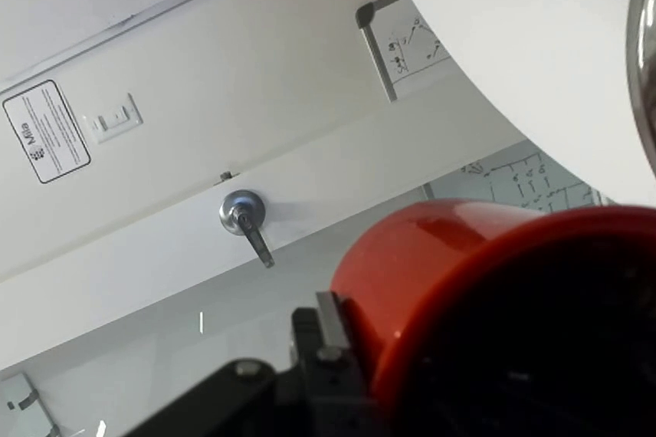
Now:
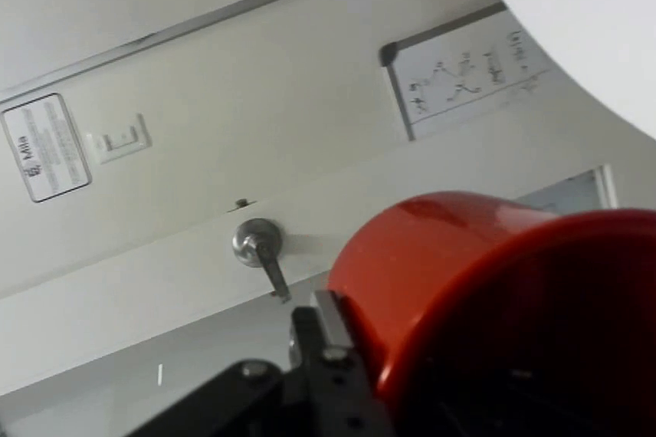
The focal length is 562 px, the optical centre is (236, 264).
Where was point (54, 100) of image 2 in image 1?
[50, 87]
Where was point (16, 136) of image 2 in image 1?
[18, 124]
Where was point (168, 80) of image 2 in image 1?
[154, 59]
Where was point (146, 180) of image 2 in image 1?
[141, 156]
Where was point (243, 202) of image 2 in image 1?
[227, 174]
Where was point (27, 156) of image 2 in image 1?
[30, 140]
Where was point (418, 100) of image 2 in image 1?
[397, 59]
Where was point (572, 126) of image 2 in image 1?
hidden
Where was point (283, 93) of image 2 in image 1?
[264, 62]
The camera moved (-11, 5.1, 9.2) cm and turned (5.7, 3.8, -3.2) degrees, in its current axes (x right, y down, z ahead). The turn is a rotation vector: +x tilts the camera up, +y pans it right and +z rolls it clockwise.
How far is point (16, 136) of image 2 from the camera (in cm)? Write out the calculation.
Same point in image 1: (18, 124)
Lens distortion: small
With the camera's turn undone = (18, 124) rotated by (-5.7, -3.8, 3.2) degrees = (-14, 166)
Shift in x = -14 - 16 = -30 px
Pixels from centre = -14 - 236 = -250 px
Depth = (focal length * move right - pixels from centre * move ahead) / shift = (562 * (-11) - (-250) * 9.2) / (-30) = (-6182 - (-2300)) / (-30) = -3882 / (-30) = 129.4 cm
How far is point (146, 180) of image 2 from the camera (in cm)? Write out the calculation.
Same point in image 1: (141, 156)
Lens distortion: small
With the camera's turn undone = (141, 156) rotated by (-5.7, -3.8, 3.2) degrees = (108, 206)
Shift in x = 108 - 146 = -38 px
Pixels from centre = 108 - 236 = -128 px
Depth = (focal length * move right - pixels from centre * move ahead) / shift = (562 * (-11) - (-128) * 9.2) / (-38) = (-6182 - (-1177.6)) / (-38) = -5004.4 / (-38) = 131.7 cm
